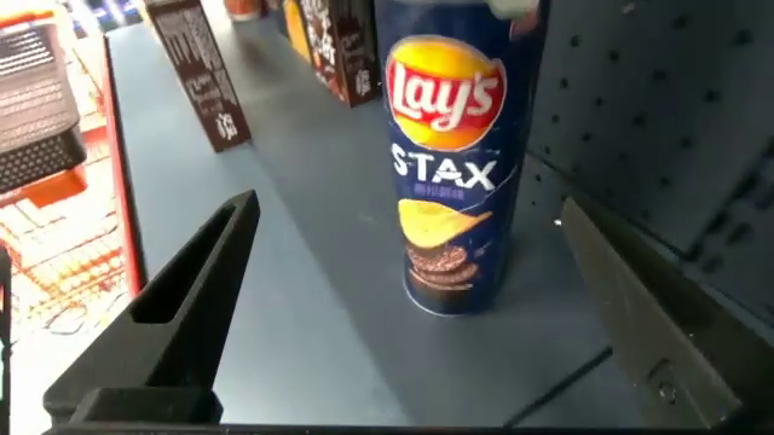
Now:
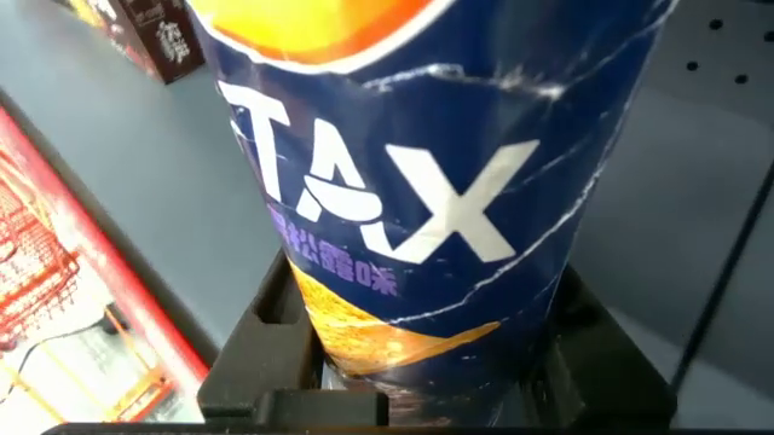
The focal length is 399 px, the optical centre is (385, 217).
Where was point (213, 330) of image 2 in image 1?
hidden
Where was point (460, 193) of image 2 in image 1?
moved
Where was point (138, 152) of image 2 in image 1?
[185, 197]
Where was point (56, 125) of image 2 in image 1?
[148, 159]
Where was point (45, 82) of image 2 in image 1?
[155, 120]
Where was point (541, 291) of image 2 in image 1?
on the gripper
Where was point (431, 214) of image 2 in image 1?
moved
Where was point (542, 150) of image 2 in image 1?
on the gripper
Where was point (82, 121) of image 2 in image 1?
[164, 160]
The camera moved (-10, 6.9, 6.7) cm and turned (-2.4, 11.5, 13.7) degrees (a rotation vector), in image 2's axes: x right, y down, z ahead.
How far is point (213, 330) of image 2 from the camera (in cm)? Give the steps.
Same point in image 1: hidden, so can't triangulate
Depth ≈ 18.9 cm
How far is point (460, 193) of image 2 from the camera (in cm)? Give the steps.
Same point in image 1: it moved, so can't triangulate
Depth ≈ 4.6 cm
